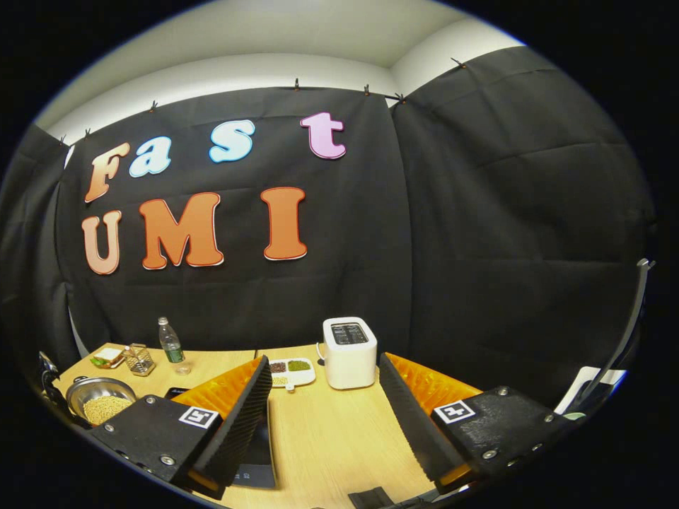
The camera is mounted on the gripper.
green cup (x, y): not visible
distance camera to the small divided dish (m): 0.567
